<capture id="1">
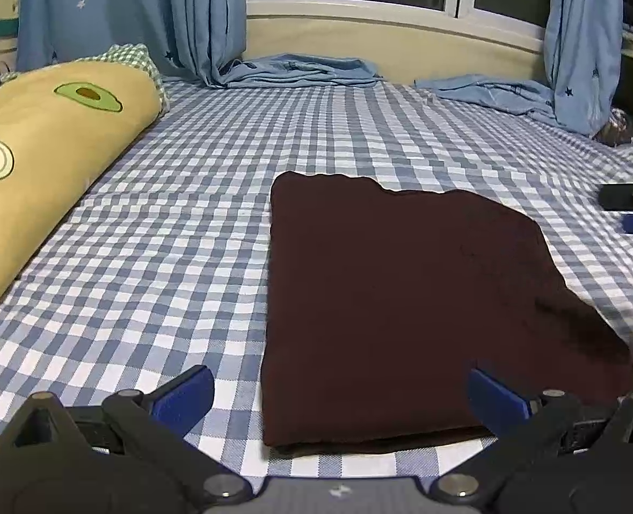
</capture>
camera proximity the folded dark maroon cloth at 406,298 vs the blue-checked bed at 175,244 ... The folded dark maroon cloth
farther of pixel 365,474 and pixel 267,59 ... Pixel 267,59
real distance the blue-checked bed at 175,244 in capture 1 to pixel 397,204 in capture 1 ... 246 mm
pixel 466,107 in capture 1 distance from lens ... 1095 mm
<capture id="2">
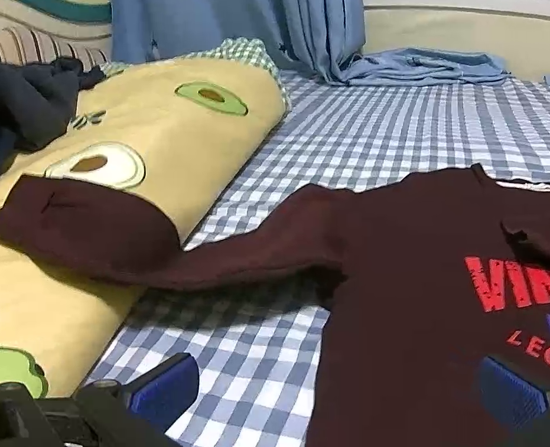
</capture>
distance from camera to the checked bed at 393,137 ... 805 mm
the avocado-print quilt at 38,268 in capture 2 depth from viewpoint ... 381 mm
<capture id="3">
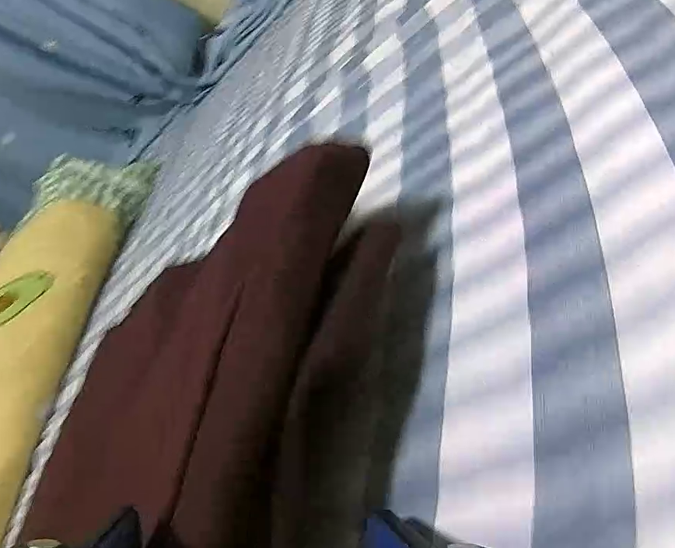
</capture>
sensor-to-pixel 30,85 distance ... 1273 mm
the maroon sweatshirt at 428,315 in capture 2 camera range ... 359 mm
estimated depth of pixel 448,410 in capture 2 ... 253 mm
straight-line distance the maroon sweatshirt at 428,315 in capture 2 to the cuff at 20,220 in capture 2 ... 414 mm
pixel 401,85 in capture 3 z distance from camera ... 356 mm
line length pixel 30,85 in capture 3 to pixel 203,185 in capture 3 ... 959 mm
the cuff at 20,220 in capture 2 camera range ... 407 mm
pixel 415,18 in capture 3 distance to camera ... 408 mm
